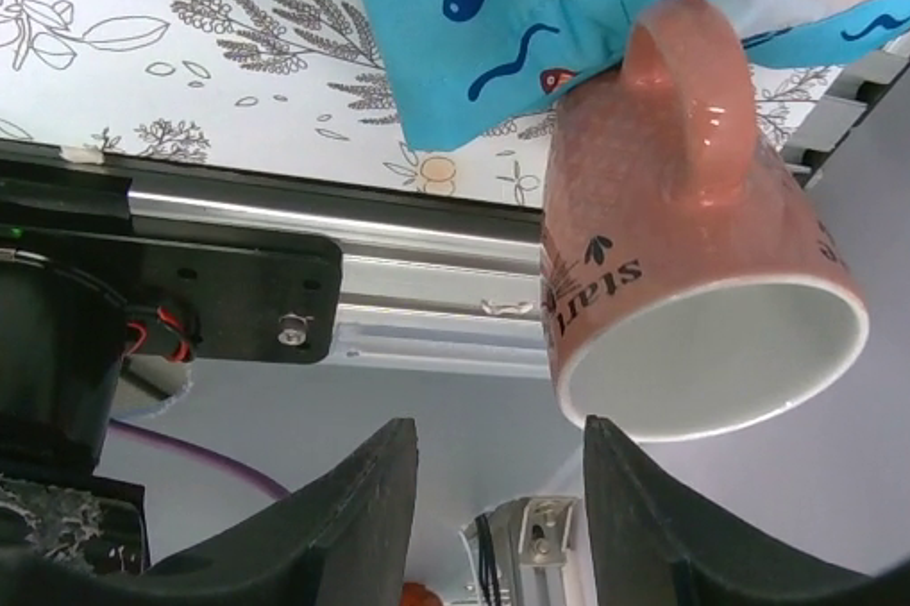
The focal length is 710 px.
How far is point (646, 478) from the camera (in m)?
0.102
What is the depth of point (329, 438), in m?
0.369
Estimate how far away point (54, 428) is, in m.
0.197
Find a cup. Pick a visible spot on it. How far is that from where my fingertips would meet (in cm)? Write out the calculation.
Where the fingertips would meet: pixel (498, 425), depth ~ 14.9 cm
Cup: pixel (685, 211), depth ~ 14.0 cm
Ahead = object depth - fingertip depth = 14.0 - 14.9 = -0.9 cm
Right of the fingertips ~ 3.7 cm
Down from the fingertips ~ -4.4 cm
Straight-line distance = sqrt(ahead**2 + right**2 + down**2) = sqrt((-0.9)**2 + 3.7**2 + (-4.4)**2) = 5.8 cm
